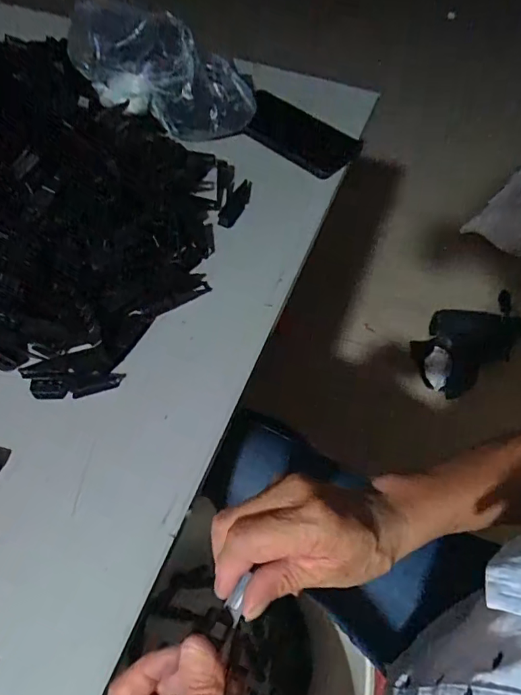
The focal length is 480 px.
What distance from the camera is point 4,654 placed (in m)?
0.28

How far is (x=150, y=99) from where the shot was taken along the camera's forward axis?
0.54 m

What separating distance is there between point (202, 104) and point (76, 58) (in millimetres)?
137

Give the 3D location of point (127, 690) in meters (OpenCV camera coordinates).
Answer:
(-0.070, 0.181, 0.241)

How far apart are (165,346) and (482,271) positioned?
993 millimetres

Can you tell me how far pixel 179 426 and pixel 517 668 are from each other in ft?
0.82

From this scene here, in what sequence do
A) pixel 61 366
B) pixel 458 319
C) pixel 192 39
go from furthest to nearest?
pixel 458 319 → pixel 192 39 → pixel 61 366

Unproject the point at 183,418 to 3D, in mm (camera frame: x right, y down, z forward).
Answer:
(-61, 56, 374)

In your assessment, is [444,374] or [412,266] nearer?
[444,374]

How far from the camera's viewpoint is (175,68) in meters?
0.52

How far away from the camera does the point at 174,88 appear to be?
0.53 metres

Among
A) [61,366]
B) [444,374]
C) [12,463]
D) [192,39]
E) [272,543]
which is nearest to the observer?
[272,543]

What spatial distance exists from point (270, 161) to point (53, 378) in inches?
13.56

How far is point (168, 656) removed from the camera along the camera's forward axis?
24.7 centimetres

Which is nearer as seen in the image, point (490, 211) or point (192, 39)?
point (192, 39)

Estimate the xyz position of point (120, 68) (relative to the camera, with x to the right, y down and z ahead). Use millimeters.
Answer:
(-148, -293, 518)

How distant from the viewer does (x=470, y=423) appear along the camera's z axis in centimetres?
114.8

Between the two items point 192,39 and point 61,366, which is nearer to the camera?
point 61,366

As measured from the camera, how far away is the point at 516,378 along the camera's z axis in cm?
112.0

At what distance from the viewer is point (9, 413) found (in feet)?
1.19

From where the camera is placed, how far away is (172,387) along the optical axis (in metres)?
0.39

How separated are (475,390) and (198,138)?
33.81 inches

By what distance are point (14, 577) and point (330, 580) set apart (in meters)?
0.21
